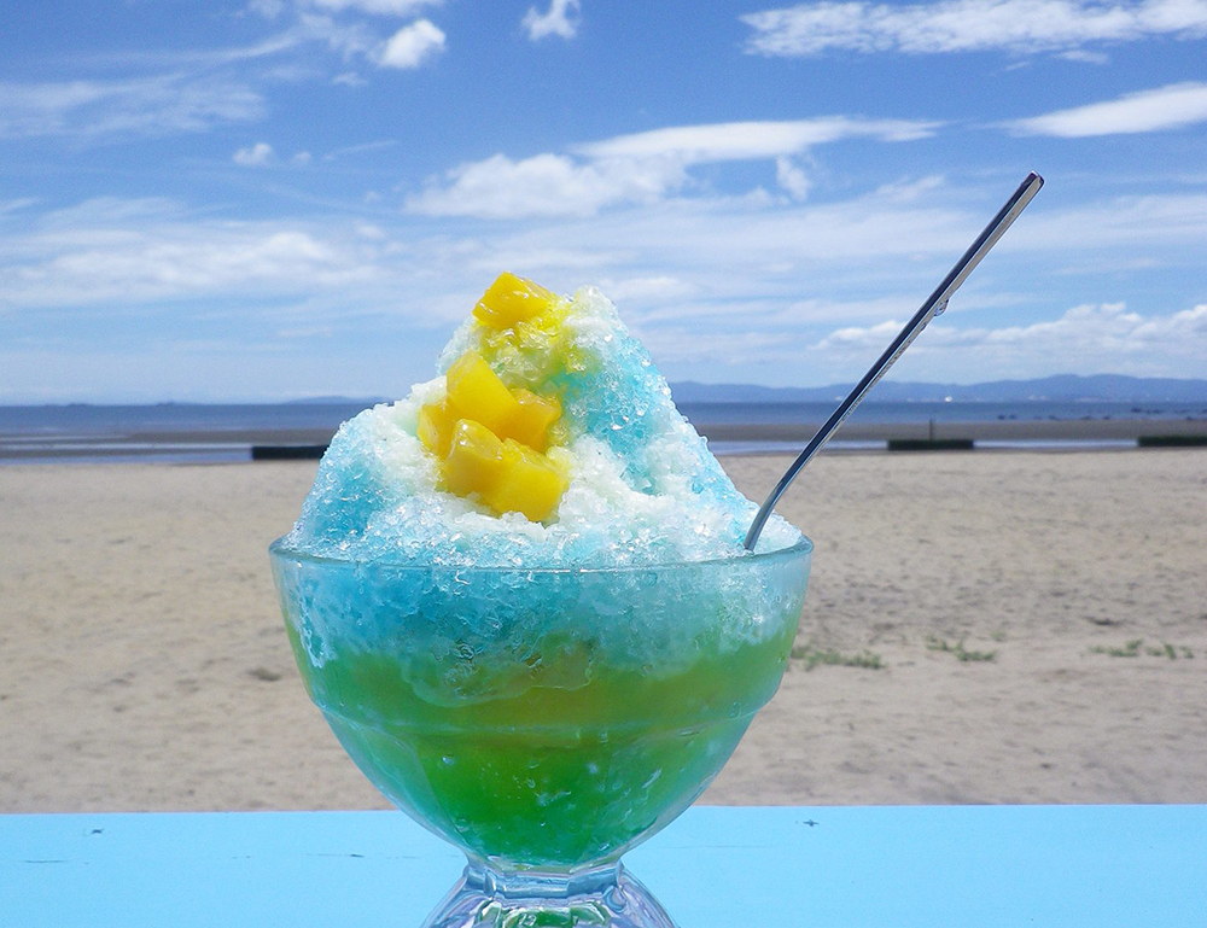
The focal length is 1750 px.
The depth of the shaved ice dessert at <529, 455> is 43.7 cm.
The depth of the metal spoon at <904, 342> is 41.4 cm.
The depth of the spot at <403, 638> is 40.8 cm.
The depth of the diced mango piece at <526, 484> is 42.6 cm.
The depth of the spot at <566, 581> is 39.7 cm.
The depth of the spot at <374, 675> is 42.0 cm.
